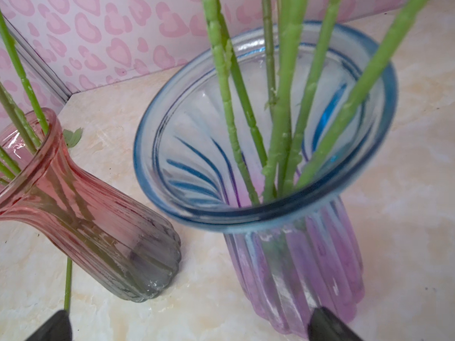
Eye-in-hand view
### Using a heat-style depth colormap where near is light and far is dark, would the blue-rimmed purple vase near [293, 260] or the red vase near [70, 209] be the lighter patch? Answer the blue-rimmed purple vase near [293, 260] or the red vase near [70, 209].
The blue-rimmed purple vase

### To move the view from the red vase near [70, 209] over to the blue-rimmed purple vase near [293, 260], should the frame pan left or right?
Right

### In this frame rotated by 180 degrees, is the blue-rimmed purple vase near [293, 260] to the left or right of the red vase near [70, 209]?
Left

### With equal real widths, which would appear narrower in the image: the red vase near [70, 209] or the blue-rimmed purple vase near [293, 260]?
The red vase

